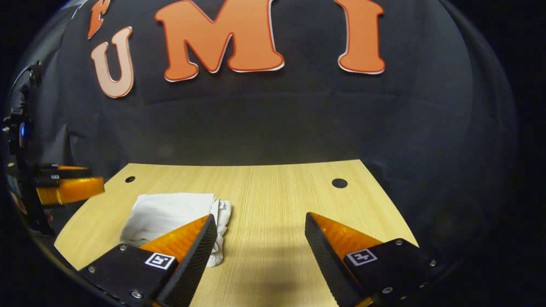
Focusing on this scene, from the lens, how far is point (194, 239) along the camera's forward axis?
0.330ft

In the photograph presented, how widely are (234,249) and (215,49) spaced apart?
588 mm

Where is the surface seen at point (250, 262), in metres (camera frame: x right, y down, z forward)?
(-0.041, 0.273, 0.311)

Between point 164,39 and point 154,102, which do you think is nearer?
point 164,39

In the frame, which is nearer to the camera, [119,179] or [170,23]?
[170,23]

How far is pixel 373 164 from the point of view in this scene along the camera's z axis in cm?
64.1

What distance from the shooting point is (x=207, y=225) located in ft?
0.414

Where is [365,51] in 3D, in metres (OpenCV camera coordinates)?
(0.284, -0.325, 0.375)

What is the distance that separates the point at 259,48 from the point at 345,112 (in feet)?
1.123

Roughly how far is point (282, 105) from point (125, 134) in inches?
27.95

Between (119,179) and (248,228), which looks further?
(119,179)

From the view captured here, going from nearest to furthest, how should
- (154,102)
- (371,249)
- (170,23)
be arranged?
(371,249)
(170,23)
(154,102)

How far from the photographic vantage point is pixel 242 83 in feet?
1.507

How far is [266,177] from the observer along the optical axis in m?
0.601

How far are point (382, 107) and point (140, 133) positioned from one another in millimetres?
951

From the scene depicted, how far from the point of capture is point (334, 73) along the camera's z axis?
43.1cm

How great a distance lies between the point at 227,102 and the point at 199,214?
381 mm

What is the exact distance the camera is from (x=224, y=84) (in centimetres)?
45.9

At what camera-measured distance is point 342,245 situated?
0.308ft

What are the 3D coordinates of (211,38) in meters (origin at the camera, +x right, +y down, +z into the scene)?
(-0.162, -0.357, 0.358)

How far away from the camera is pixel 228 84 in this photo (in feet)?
1.510

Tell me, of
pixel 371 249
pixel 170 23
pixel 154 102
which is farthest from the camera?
pixel 154 102

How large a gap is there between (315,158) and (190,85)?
0.526m
